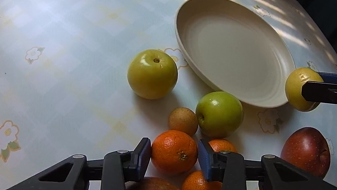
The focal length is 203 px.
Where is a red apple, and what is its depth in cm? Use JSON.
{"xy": [306, 151], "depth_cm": 17.1}
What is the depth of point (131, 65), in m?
0.180
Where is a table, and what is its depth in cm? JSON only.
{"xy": [63, 25], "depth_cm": 21.7}
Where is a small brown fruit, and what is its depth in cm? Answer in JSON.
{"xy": [183, 121], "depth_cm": 17.8}
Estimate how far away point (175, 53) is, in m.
0.245
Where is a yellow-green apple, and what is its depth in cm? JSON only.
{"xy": [152, 74], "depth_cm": 17.4}
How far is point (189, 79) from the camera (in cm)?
23.2
